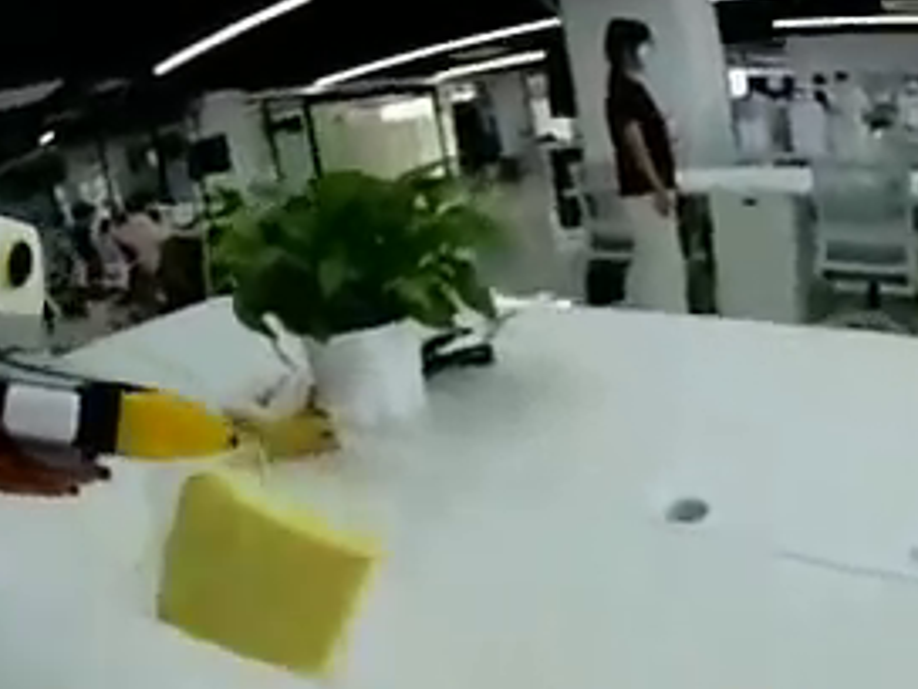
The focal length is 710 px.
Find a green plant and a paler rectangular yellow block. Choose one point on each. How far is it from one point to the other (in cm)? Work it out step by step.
Green plant: pixel (362, 251), depth ≈ 81.5 cm
Paler rectangular yellow block: pixel (264, 582), depth ≈ 30.0 cm
Difference across the image ≈ 26.0 cm
Depth difference = 81.5 - 30.0 = 51.5 cm
Total distance = sqrt(difference across the image^2 + depth difference^2) = sqrt(26.0^2 + 51.5^2) = 57.7 cm
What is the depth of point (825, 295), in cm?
289.6
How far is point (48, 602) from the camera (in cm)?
62.2
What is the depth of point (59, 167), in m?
5.364
